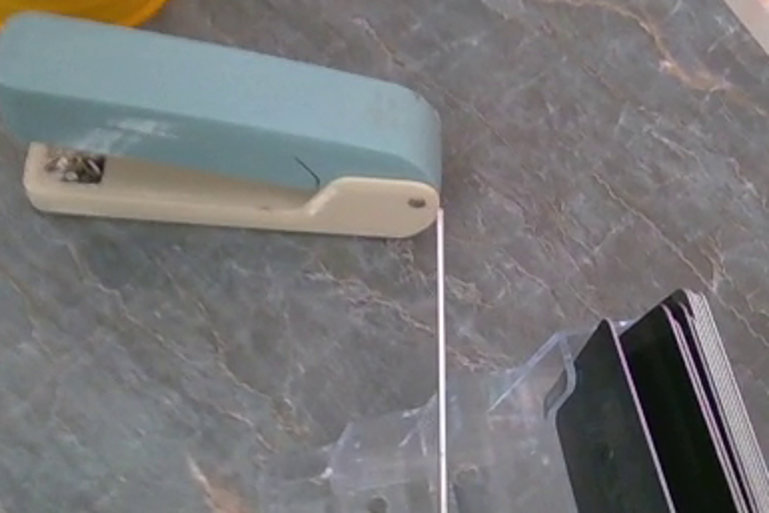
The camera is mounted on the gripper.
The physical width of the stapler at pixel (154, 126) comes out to 6.5 centimeters.
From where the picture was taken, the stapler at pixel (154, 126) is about 25.0 centimeters away.
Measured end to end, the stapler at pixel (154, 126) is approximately 14.3 centimeters.
